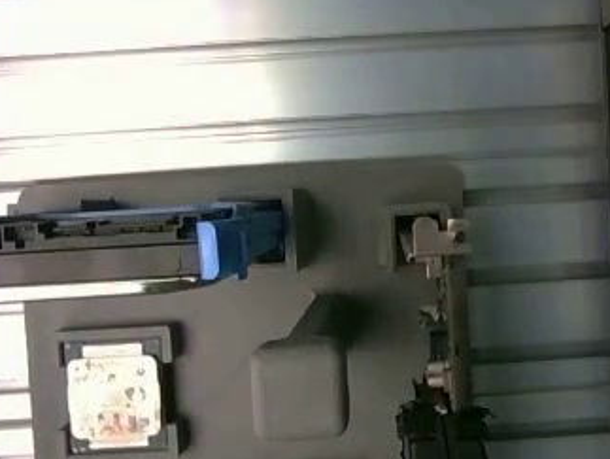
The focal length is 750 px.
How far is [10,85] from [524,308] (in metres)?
0.280

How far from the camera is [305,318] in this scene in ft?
0.944

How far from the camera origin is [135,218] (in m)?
0.225

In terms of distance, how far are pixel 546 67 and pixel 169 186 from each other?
19.6 centimetres

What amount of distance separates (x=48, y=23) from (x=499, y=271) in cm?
25.7

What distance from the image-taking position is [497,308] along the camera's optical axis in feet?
1.199

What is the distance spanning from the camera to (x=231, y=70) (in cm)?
37.5

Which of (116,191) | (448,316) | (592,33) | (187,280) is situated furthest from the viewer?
(116,191)

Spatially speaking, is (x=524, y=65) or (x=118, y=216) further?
(x=524, y=65)

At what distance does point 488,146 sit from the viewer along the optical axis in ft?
1.187

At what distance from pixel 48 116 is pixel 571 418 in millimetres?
303

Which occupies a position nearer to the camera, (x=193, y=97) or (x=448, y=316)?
(x=448, y=316)

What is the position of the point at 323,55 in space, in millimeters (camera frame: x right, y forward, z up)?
(10, 369, 86)

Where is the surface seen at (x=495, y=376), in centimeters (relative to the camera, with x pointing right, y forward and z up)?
(9.6, 36.7, -7.4)

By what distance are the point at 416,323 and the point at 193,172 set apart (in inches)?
5.25

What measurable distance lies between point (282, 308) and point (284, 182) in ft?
0.205

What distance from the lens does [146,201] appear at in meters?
0.380

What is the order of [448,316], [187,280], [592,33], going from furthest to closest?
[592,33] > [448,316] > [187,280]

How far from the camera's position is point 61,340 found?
372mm

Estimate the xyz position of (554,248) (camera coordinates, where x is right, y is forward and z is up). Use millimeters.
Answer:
(124, 360, -9)

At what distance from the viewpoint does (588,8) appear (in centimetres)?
35.1

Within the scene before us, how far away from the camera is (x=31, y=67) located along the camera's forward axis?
1.279 ft

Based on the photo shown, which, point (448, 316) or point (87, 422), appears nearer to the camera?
point (448, 316)
